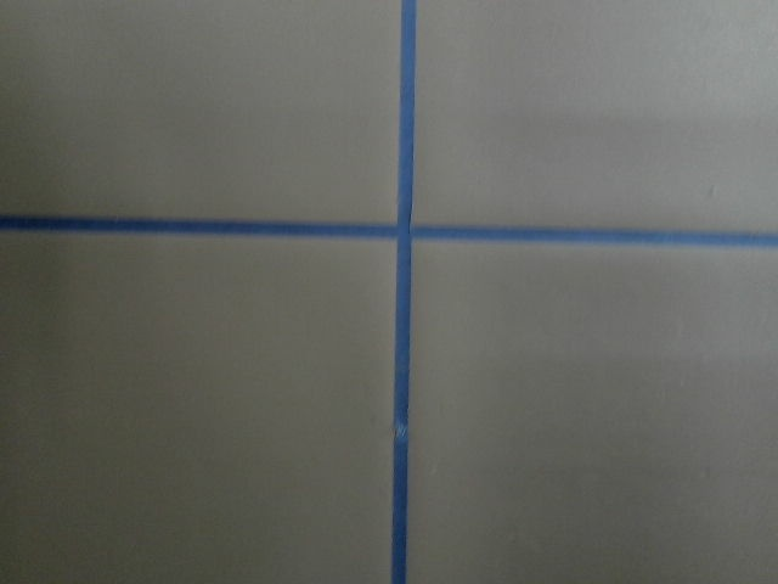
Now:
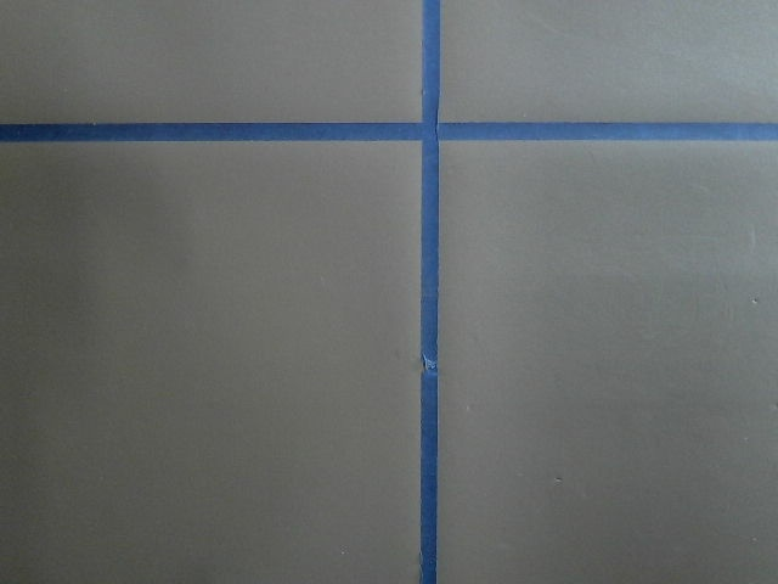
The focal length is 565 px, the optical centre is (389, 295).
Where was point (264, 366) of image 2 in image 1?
[256, 430]
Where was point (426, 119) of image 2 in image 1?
[400, 222]
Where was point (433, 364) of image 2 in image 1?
[404, 430]
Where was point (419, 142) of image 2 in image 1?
[395, 241]
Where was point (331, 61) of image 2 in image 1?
[322, 172]
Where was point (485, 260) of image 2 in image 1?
[450, 341]
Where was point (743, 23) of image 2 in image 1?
[667, 148]
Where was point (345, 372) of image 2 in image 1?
[327, 437]
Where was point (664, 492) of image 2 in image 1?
[607, 549]
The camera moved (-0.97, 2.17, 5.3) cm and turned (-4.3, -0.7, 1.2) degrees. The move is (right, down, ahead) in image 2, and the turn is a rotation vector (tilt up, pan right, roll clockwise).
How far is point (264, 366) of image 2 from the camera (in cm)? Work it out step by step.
In image 1: (256, 430)
Lens distortion: small
Corrected for the turn = (256, 430) rotated by (4.3, 0.7, -1.2) degrees = (268, 388)
Disparity in y = 388 - 366 = 22 px
Pixels from centre = 388 - 295 = 93 px
Depth = (focal length · move down - pixels from centre · move ahead) / disparity = (565 · 2.17 - 93 · 5.3) / 22 = (1226.05 - 492.9) / 22 = 733.15 / 22 = 33.3 cm
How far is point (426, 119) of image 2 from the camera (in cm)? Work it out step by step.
In image 1: (400, 222)
Lens distortion: small
Corrected for the turn = (400, 222) rotated by (4.3, 0.7, -1.2) degrees = (405, 178)
Disparity in y = 178 - 119 = 59 px
Pixels from centre = 178 - 295 = -117 px
Depth = (focal length · move down - pixels from centre · move ahead) / disparity = (565 · 2.17 - (-117) · 5.3) / 59 = (1226.05 - (-620.1)) / 59 = 1846.15 / 59 = 31.3 cm
